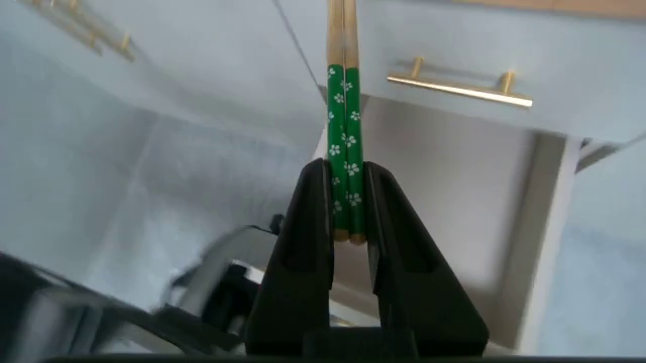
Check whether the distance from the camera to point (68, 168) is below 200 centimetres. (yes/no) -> yes
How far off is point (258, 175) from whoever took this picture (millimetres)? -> 1103
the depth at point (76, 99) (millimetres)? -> 995
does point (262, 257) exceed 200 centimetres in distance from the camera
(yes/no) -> no
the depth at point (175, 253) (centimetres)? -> 115.2
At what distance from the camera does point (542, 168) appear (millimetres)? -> 496
